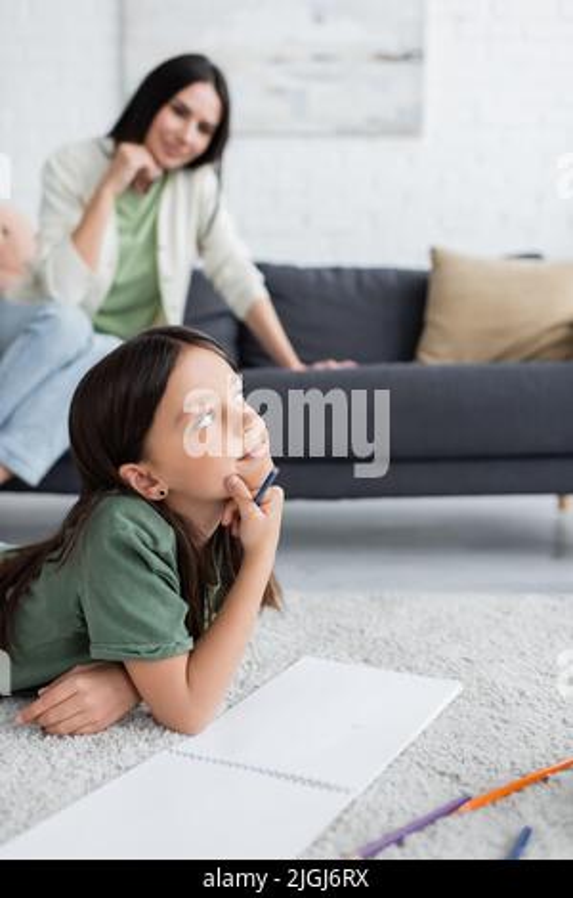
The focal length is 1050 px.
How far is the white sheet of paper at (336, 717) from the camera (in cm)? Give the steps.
Edge pixels: (180, 749), (459, 685)
Real span parallel to the image plane ≈ 30.9 cm
Span in the image = √((459 - 180)² + (749 - 685)²) = 286 px
Depth = focal length × real span / span in the image = 1050 × 30.9 / 286 = 113.4 cm
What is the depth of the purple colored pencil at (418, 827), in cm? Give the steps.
Edge pixels: (358, 856), (470, 798)
Real span parallel to the image plane ≈ 10.6 cm
Span in the image = √((470 - 358)² + (856 - 798)²) = 126 px
Depth = focal length × real span / span in the image = 1050 × 10.6 / 126 = 88.3 cm
